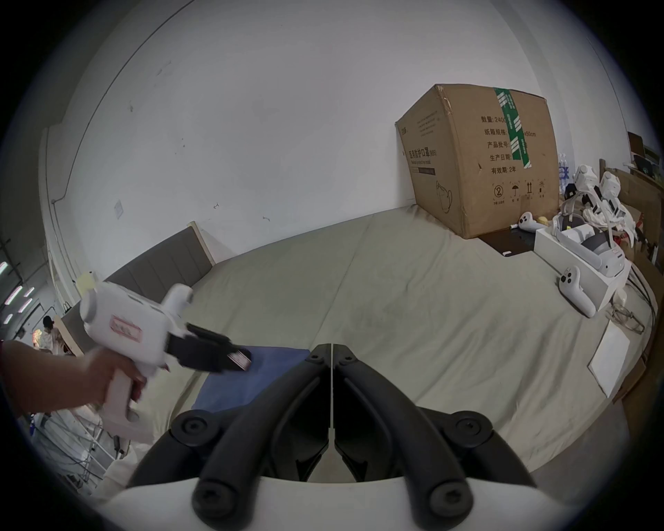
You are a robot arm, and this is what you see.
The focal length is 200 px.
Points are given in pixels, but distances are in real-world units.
1. how far between point (x=303, y=272) and point (x=321, y=167)
No need to be exact. Spell it out.
Sixty-nine centimetres
2. how far between point (x=184, y=202) and point (x=319, y=194)
No need to be exact. Spell it out.
One hundred five centimetres
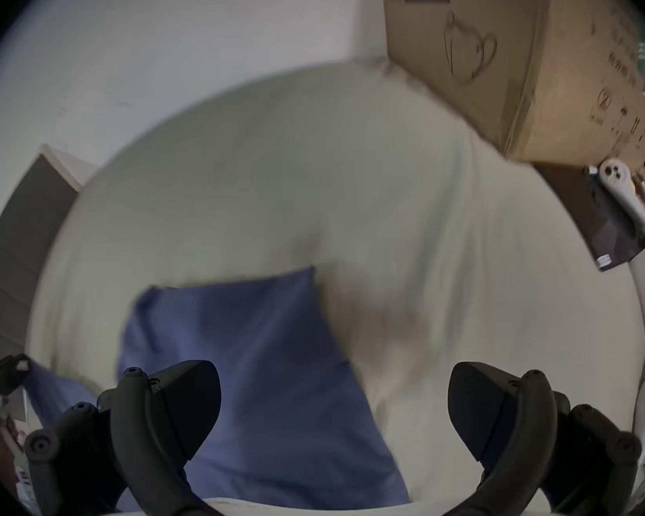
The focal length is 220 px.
3. how far between point (x=344, y=317) and point (x=497, y=267)
No need to be exact. Spell it out.
Twelve centimetres
4. how far between point (x=183, y=102) and point (x=528, y=251)
No need to be exact. Spell it out.
Ninety-three centimetres
